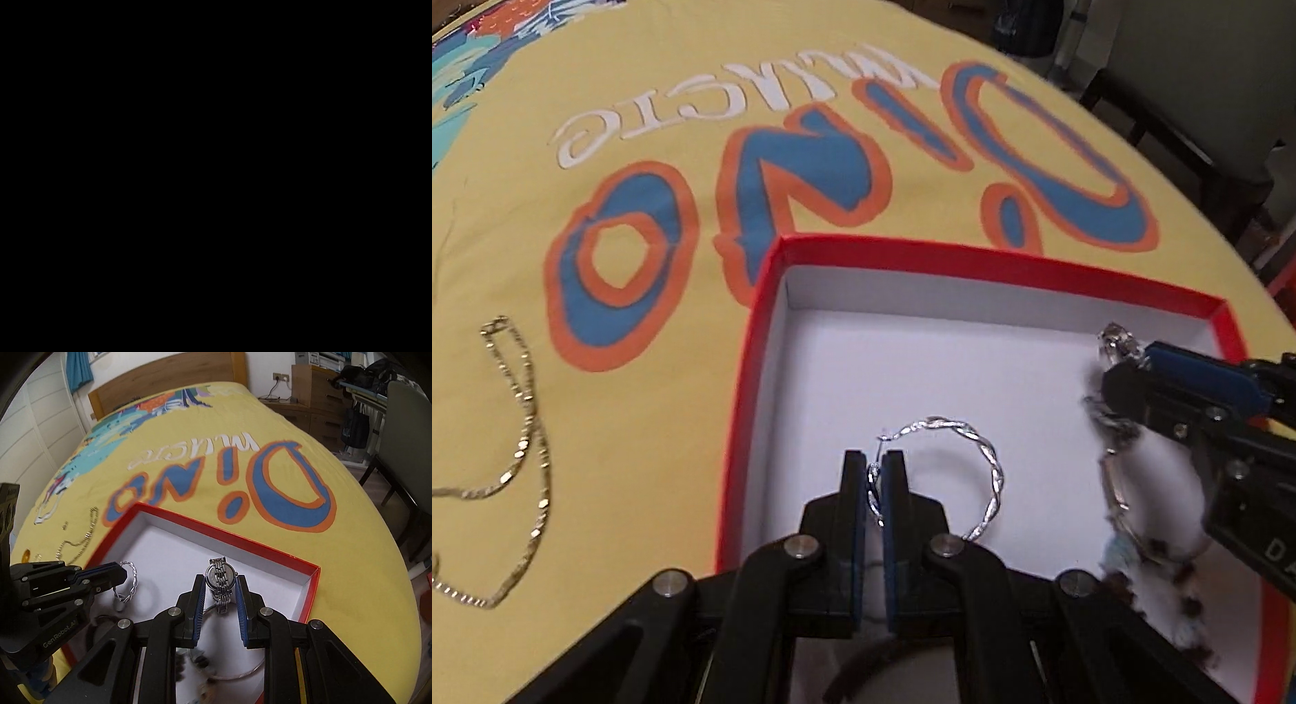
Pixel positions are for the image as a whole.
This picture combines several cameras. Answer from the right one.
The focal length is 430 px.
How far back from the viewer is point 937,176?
19.5cm

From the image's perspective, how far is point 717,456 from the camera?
13.2cm

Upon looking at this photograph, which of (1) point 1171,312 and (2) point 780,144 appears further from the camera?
(2) point 780,144

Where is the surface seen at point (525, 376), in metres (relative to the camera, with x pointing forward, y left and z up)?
(0.133, 0.139, -0.010)

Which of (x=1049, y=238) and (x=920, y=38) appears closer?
(x=1049, y=238)

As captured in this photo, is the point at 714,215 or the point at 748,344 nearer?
the point at 748,344

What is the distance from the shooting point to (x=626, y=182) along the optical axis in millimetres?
188

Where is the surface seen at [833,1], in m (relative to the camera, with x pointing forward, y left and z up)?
(0.430, 0.046, 0.474)

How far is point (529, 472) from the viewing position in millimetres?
116

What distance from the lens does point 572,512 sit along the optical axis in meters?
0.113

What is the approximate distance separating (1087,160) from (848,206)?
0.610 ft

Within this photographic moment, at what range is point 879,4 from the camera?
441 millimetres

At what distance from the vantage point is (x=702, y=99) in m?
0.238

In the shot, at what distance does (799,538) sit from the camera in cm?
7.7

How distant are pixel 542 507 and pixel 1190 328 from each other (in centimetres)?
28.4

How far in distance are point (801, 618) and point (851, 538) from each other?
0.022 metres

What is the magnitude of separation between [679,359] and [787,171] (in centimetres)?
10.3
